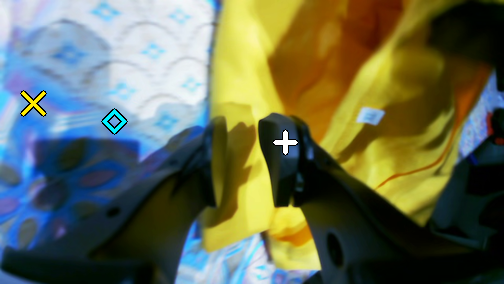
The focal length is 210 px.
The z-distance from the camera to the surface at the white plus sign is 3 inches.
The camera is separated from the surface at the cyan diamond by 5 inches.
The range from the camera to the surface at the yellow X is 4 inches.
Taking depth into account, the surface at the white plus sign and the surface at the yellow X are 5 inches apart.
